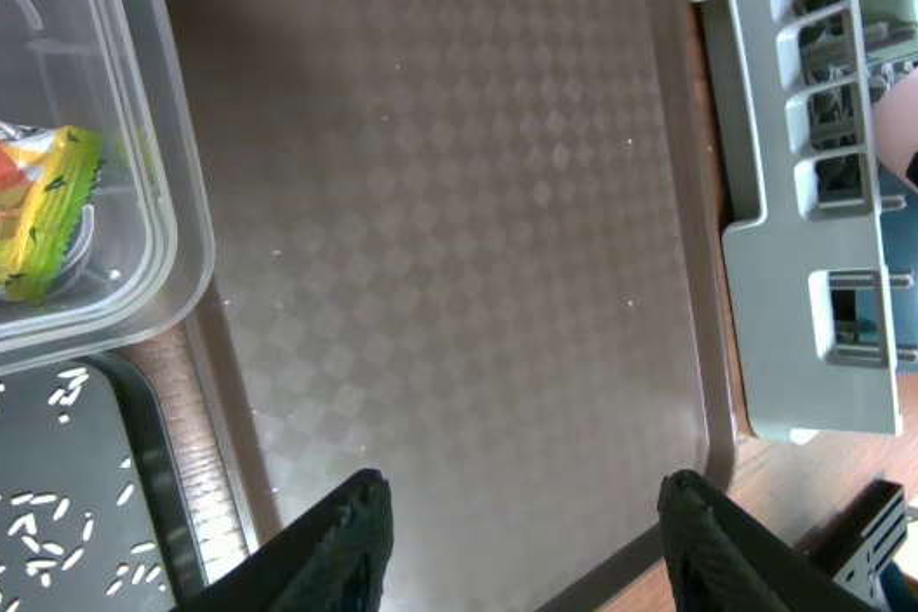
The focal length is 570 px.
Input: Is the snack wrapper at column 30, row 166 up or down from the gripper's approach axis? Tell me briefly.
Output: Shift up.
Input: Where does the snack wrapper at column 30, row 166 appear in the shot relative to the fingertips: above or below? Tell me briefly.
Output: The snack wrapper at column 30, row 166 appears above the fingertips in the shot.
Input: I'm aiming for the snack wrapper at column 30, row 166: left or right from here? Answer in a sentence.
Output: The lateral correction needed for the snack wrapper at column 30, row 166 is to the left.
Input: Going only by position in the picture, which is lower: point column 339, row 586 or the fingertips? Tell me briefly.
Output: In the picture, point column 339, row 586 appears lower than the fingertips.
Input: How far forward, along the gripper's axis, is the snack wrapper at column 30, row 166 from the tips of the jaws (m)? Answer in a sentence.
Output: The snack wrapper at column 30, row 166 lies ahead of the gripper tips, along the gripper axis, by 0.095 m.
